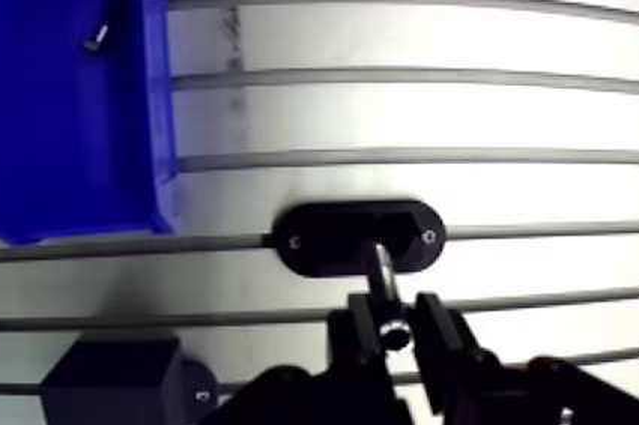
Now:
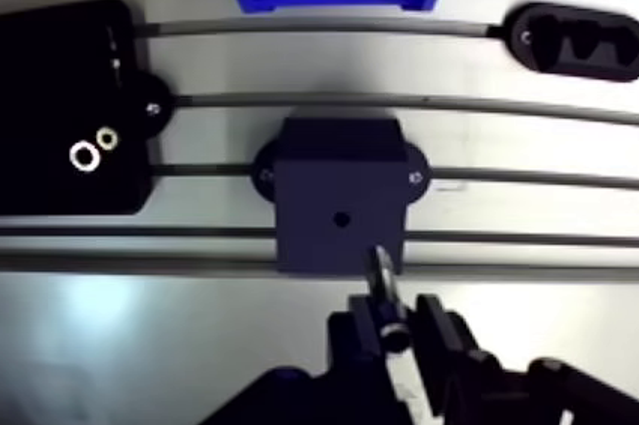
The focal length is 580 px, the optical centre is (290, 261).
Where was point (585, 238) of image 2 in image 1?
out of view
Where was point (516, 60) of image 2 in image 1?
[290, 268]
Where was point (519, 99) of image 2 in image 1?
[297, 307]
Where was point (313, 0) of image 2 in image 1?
[69, 231]
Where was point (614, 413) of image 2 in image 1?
on the gripper
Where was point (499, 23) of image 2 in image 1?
[269, 231]
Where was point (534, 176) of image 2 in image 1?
hidden
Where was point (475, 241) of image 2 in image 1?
out of view
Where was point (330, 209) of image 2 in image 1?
out of view
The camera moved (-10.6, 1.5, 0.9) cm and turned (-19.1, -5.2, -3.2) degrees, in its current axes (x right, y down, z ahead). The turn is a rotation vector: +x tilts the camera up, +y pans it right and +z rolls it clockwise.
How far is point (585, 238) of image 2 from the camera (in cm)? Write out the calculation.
Match in image 1: out of view, so can't triangulate
Depth ≈ 40.2 cm
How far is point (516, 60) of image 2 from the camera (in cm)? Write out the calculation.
Match in image 1: (290, 268)
Lens distortion: too large to triangulate
Depth ≈ 32.8 cm
